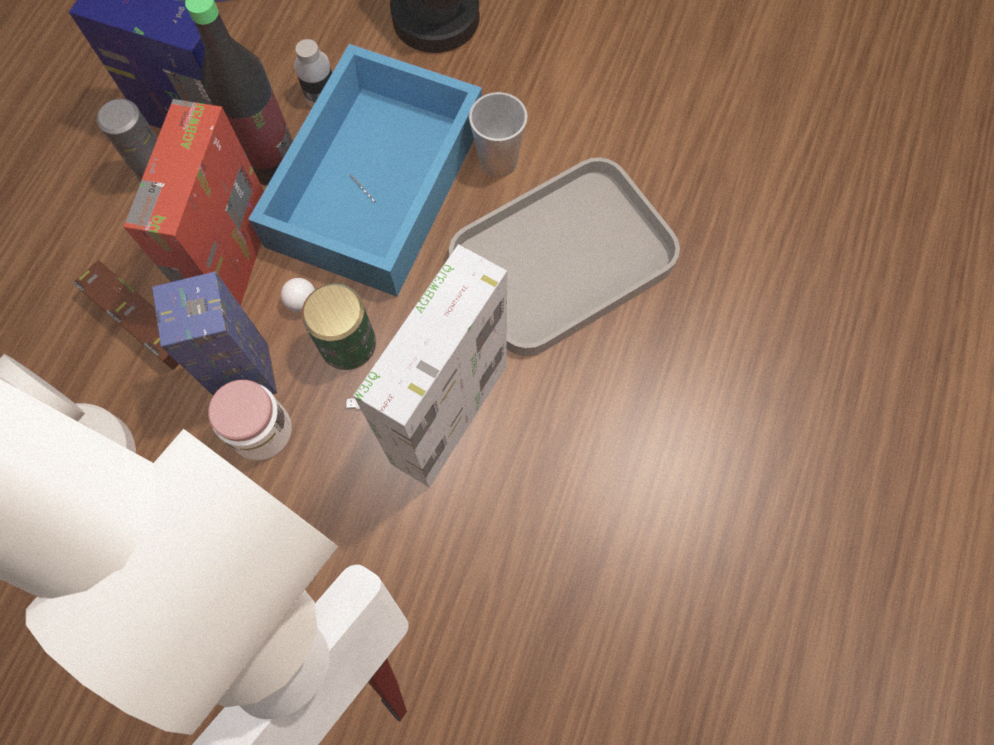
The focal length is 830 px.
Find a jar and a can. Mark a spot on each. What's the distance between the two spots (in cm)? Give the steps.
Jar: pixel (249, 420), depth ≈ 94.7 cm
Can: pixel (339, 326), depth ≈ 97.0 cm
Difference in the image plane ≈ 14.6 cm
Depth difference = 97.0 − 94.7 = 2.3 cm
Straight-line distance = √(difference in the image plane² + depth difference²) = √(14.6² + 2.3²) = 14.8 cm
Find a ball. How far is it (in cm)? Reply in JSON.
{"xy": [296, 293], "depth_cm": 105.8}
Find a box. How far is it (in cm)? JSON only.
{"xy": [211, 334], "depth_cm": 86.0}
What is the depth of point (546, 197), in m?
1.150
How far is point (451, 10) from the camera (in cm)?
120.6
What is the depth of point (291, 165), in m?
1.088
